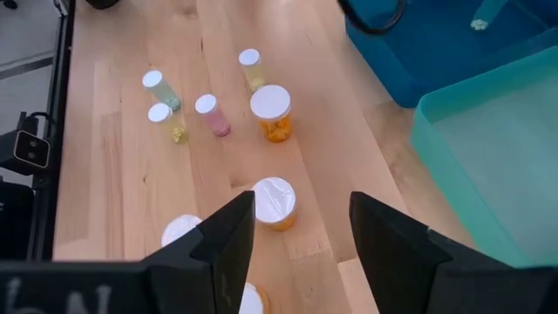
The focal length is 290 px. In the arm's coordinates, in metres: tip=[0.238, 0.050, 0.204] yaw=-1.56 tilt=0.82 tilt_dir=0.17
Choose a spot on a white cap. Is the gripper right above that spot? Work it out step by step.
White cap: at (270, 101)
Where the gripper would land: (323, 261)
Offset right in the image ≈ -0.045 m
Offset up in the image ≈ 0.163 m
Image right, in the arm's axes = (cos(yaw), sin(yaw)) = (cos(-1.56), sin(-1.56)) = (0.011, -1.000)
Image up, in the arm's axes = (-sin(yaw), cos(yaw)) = (1.000, 0.011)
Move = offset right * image right + offset up * image up = -0.045 * (0.011, -1.000) + 0.163 * (1.000, 0.011) = (0.163, 0.047) m
Goal = tip + move = (0.238, 0.050) + (0.163, 0.047) = (0.401, 0.097) m
Length of the move = sqrt(0.163^2 + 0.047^2) = 0.170 m
Lined up (within 0.02 m)? 0.170 >= 0.02, so no
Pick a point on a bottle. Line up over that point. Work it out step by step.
Bottle: at (207, 109)
Where the gripper would land: (323, 261)
Offset right in the image ≈ -0.119 m
Offset up in the image ≈ 0.160 m
Image right, in the arm's axes = (cos(yaw), sin(yaw)) = (cos(-1.56), sin(-1.56)) = (0.011, -1.000)
Image up, in the arm's axes = (-sin(yaw), cos(yaw)) = (1.000, 0.011)
Move = offset right * image right + offset up * image up = -0.119 * (0.011, -1.000) + 0.160 * (1.000, 0.011) = (0.159, 0.121) m
Goal = tip + move = (0.238, 0.050) + (0.159, 0.121) = (0.397, 0.171) m
Length of the move = sqrt(0.159^2 + 0.121^2) = 0.200 m
Lined up already (within 0.02 m)? 0.200 >= 0.02, so no
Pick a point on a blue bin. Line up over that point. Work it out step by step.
Blue bin: at (431, 53)
Where the gripper would land: (323, 261)
Offset right in the image ≈ 0.168 m
Offset up in the image ≈ 0.271 m
Image right, in the arm's axes = (cos(yaw), sin(yaw)) = (cos(-1.56), sin(-1.56)) = (0.011, -1.000)
Image up, in the arm's axes = (-sin(yaw), cos(yaw)) = (1.000, 0.011)
Move = offset right * image right + offset up * image up = 0.168 * (0.011, -1.000) + 0.271 * (1.000, 0.011) = (0.273, -0.165) m
Goal = tip + move = (0.238, 0.050) + (0.273, -0.165) = (0.511, -0.115) m
Length of the move = sqrt(0.273^2 + (-0.165)^2) = 0.319 m
Lined up already (within 0.02 m)? 0.319 >= 0.02, so no
